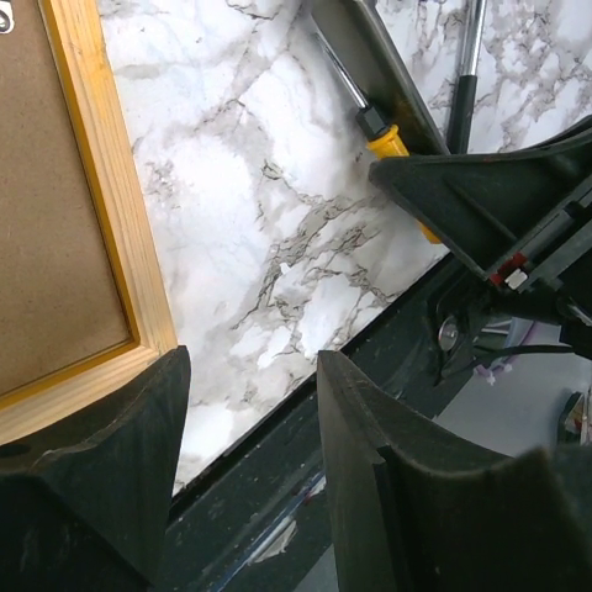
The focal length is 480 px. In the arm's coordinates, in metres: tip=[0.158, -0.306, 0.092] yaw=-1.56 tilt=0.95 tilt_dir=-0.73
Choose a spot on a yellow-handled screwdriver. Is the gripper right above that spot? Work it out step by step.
Yellow-handled screwdriver: pixel (381, 135)
Going straight down, the gripper lands at: (158, 325)
Offset right in the picture ≈ 0.138 m
Offset up in the picture ≈ 0.081 m
Picture right, in the arm's axes = (cos(yaw), sin(yaw)) = (cos(-1.56), sin(-1.56)) = (0.011, -1.000)
Picture up, in the arm's axes = (-sin(yaw), cos(yaw)) = (1.000, 0.011)
Move = offset right · picture right + offset up · picture up = 0.138 · (0.011, -1.000) + 0.081 · (1.000, 0.011) = (0.083, -0.137) m
Goal = tip + move = (0.158, -0.306) + (0.083, -0.137) = (0.241, -0.443) m
Distance to move = √(0.083² + (-0.137)²) = 0.160 m
Lined up (within 0.02 m)? 0.160 ≥ 0.02, so no
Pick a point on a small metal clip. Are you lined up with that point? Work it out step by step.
Small metal clip: pixel (4, 25)
Going straight down, the gripper lands at: (158, 325)
Offset right in the picture ≈ -0.043 m
Offset up in the picture ≈ 0.100 m
Picture right, in the arm's axes = (cos(yaw), sin(yaw)) = (cos(-1.56), sin(-1.56)) = (0.011, -1.000)
Picture up, in the arm's axes = (-sin(yaw), cos(yaw)) = (1.000, 0.011)
Move = offset right · picture right + offset up · picture up = -0.043 · (0.011, -1.000) + 0.100 · (1.000, 0.011) = (0.100, 0.044) m
Goal = tip + move = (0.158, -0.306) + (0.100, 0.044) = (0.258, -0.262) m
Distance to move = √(0.100² + 0.044²) = 0.109 m
Lined up (within 0.02 m)? 0.109 ≥ 0.02, so no
